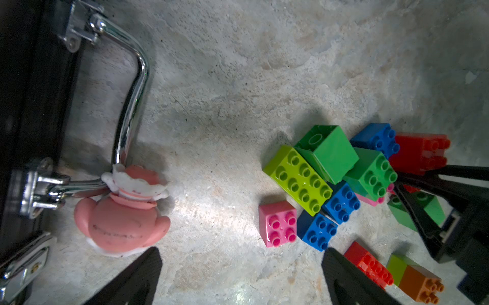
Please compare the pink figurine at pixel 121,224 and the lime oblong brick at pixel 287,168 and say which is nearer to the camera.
The pink figurine.
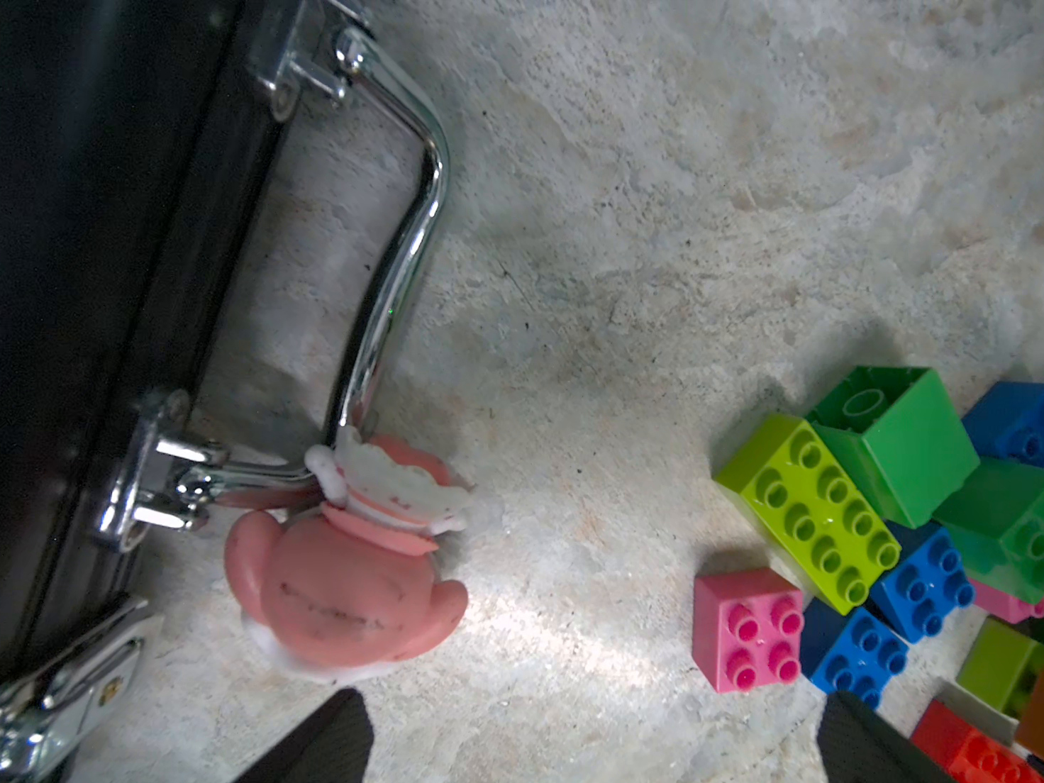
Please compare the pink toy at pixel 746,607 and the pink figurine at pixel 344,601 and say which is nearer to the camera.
The pink figurine.
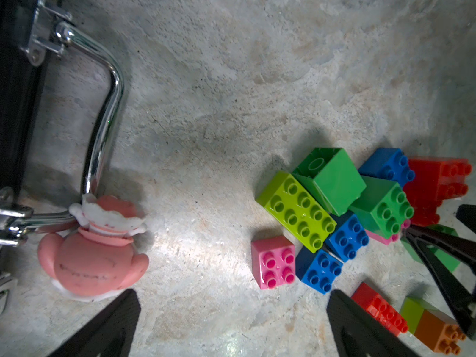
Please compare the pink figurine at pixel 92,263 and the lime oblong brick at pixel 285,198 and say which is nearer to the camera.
The pink figurine.
